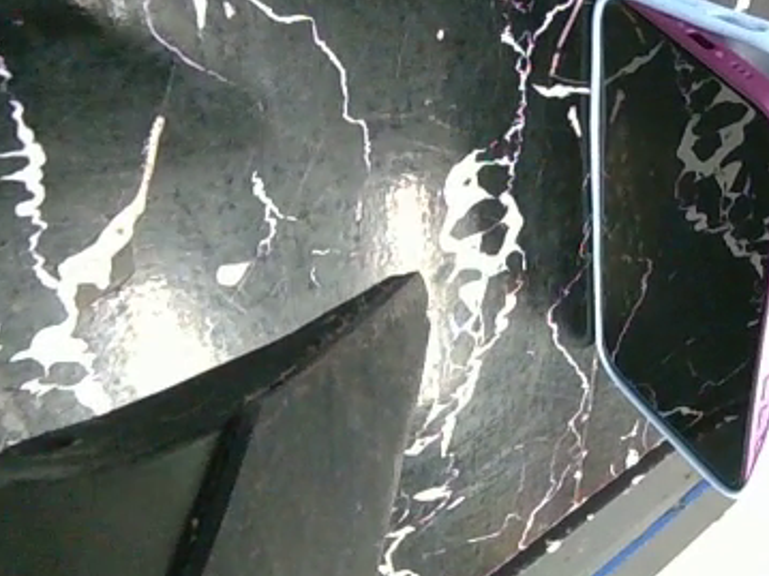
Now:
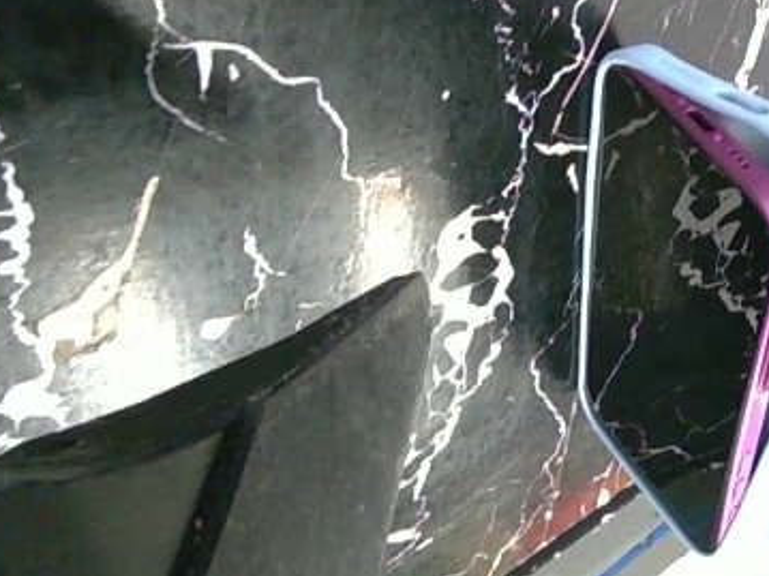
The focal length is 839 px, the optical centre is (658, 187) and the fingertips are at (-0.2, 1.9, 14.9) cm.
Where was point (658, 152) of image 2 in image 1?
[661, 92]
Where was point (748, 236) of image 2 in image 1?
[749, 177]
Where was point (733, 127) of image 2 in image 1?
[734, 45]
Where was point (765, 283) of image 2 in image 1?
out of view
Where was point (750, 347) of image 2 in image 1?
[757, 292]
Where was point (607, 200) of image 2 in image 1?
[612, 143]
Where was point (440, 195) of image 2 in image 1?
[442, 139]
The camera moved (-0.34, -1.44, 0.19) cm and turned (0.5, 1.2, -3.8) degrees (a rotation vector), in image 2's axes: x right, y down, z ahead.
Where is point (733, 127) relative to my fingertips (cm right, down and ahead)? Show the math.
In image 1: (734, 45)
Lens distortion: small
Without the rotation = (734, 45) rotated by (-0.5, -1.2, 3.8) degrees = (725, 58)
Parallax in y = 58 - 127 = -69 px
Pixels from centre = 58 - 187 = -129 px
Depth = (focal length * move down - pixels from centre * move ahead) / parallax = (839 * (-1.44) - (-129) * 0.19) / (-69) = (-1208.16 - (-24.51)) / (-69) = -1183.65 / (-69) = 17.2 cm
Right of the camera = (x - centre x) * depth / focal length = (733 - 658) * 17.2 / 839 = 1.5 cm
Down from the camera = (y - centre y) * depth / focal length = (127 - 187) * 17.2 / 839 = -1.2 cm
Offset = (right, down, depth) - fingertips = (1.5, -1.2, 17.2) - (-0.2, 1.9, 14.9) = (1.7, -3.1, 2.3) cm
Would the fingertips close on that exact spot? no
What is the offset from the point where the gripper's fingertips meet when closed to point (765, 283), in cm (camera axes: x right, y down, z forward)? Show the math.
In image 1: out of view, so can't triangulate
Depth: about 17.0 cm
Right of the camera = (x - centre x) * depth / focal length = (765 - 658) * 17.0 / 839 = 2.2 cm
Down from the camera = (y - centre y) * depth / focal length = (283 - 187) * 17.0 / 839 = 1.9 cm
Offset = (right, down, depth) - fingertips = (2.2, 1.9, 17.0) - (-0.2, 1.9, 14.9) = (2.4, 0.0, 2.1) cm
Would the fingertips close on that exact spot? maybe
